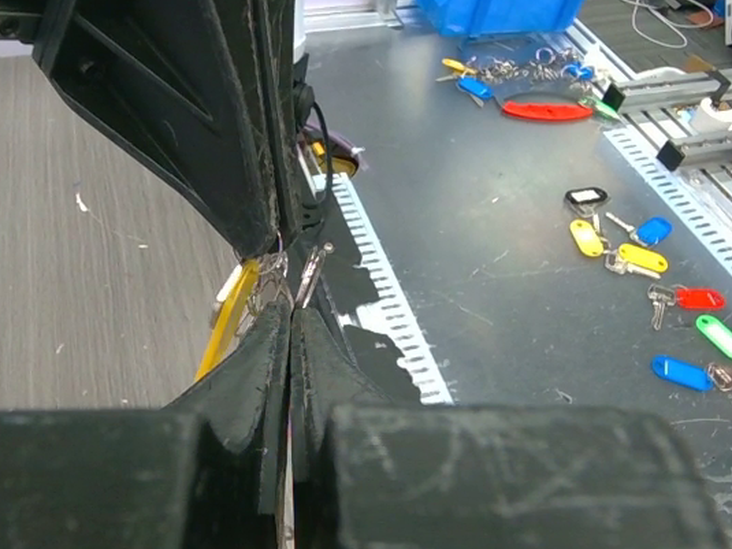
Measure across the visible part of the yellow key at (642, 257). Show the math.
Real size ~ 5.1 cm
Edges: (618, 249), (667, 266)
Size in pixels = sqrt((667 - 618)**2 + (266 - 249)**2) = 52 px
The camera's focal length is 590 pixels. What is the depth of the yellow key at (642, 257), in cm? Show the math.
Depth = focal length * real size / size in pixels = 590 * 5.1 / 52 = 57.9 cm
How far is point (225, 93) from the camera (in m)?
0.150
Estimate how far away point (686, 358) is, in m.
0.521
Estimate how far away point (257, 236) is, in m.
0.160
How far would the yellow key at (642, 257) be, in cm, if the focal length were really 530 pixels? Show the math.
Depth = focal length * real size / size in pixels = 530 * 5.1 / 52 = 52.0 cm
